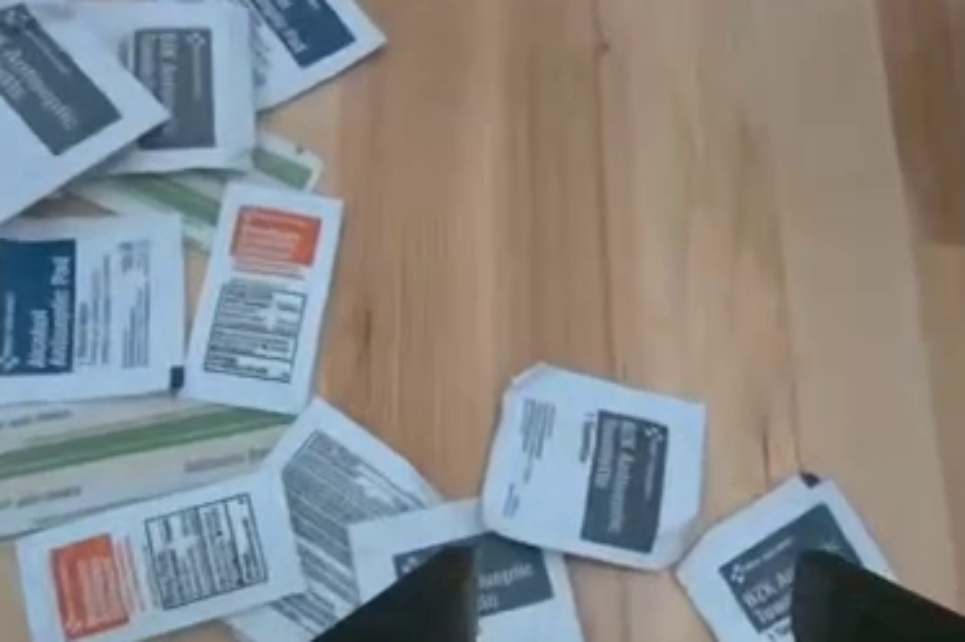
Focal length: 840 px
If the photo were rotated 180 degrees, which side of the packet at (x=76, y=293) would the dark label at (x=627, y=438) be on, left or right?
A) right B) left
B
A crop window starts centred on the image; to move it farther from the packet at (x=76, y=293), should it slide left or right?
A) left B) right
B
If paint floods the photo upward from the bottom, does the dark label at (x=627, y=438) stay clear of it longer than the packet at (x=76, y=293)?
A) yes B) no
B
